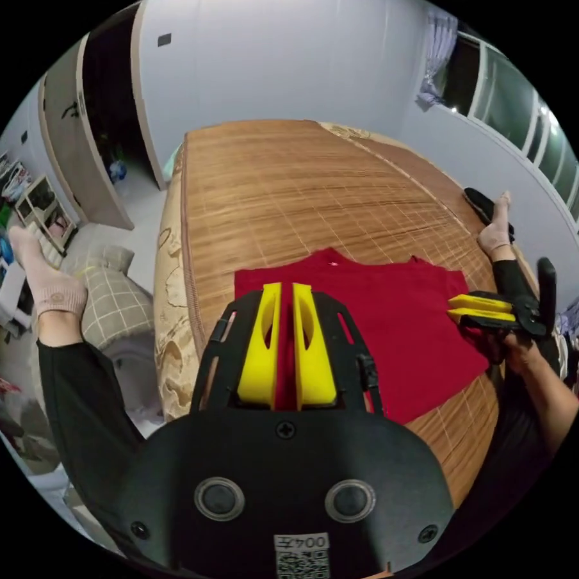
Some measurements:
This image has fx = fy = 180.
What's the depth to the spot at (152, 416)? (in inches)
approximately 24 inches
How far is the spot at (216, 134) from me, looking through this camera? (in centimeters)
approximately 92 centimeters
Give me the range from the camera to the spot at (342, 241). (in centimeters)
approximately 44 centimeters
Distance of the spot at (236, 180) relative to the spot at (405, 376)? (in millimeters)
approximately 721 millimeters
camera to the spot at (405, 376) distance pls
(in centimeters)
approximately 27 centimeters
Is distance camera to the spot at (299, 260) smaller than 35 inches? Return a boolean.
true
